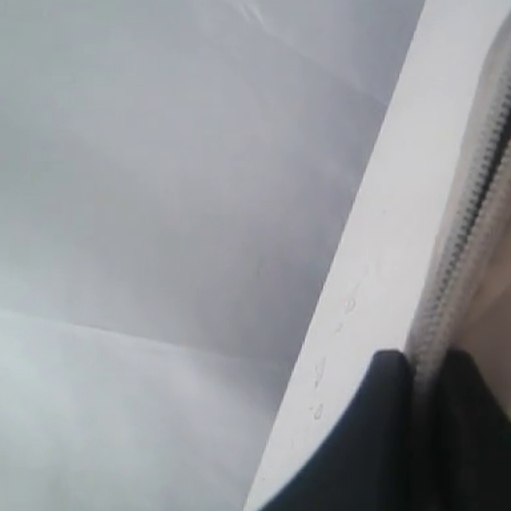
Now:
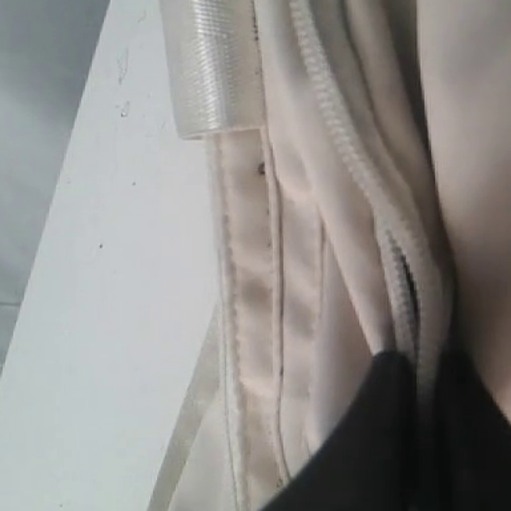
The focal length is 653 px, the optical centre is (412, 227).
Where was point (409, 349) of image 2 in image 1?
moved
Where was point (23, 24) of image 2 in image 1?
[246, 311]
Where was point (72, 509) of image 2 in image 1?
out of view
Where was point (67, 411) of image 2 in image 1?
out of view
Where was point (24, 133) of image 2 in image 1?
[235, 402]
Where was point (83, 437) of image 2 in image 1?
out of view
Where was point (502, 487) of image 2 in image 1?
on the gripper
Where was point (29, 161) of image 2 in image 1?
[235, 427]
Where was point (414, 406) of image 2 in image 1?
on the gripper
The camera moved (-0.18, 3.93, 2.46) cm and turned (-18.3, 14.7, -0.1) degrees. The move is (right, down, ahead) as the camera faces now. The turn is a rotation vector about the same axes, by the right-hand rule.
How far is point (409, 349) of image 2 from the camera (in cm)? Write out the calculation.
Match in image 1: it moved, so can't triangulate
Depth by eye ~ 11.6 cm
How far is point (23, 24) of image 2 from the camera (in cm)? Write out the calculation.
Match in image 1: (246, 311)
Lens distortion: too large to triangulate
Depth by eye ~ 41.3 cm
